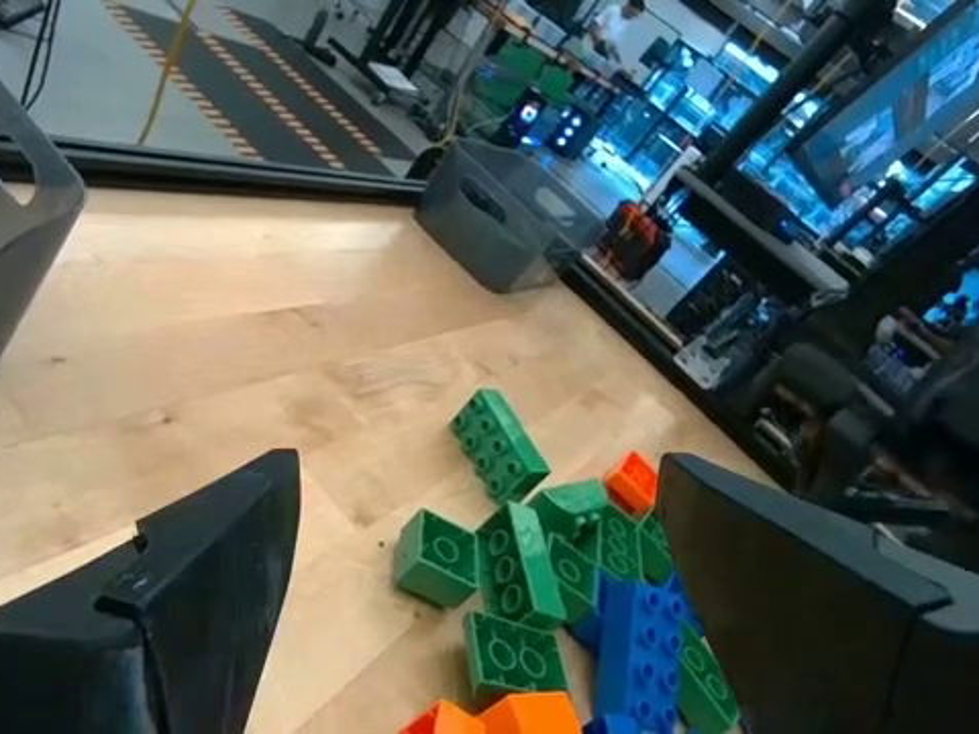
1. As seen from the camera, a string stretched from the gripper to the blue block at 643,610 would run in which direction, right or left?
Right
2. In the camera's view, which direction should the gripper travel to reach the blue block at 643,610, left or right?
Right
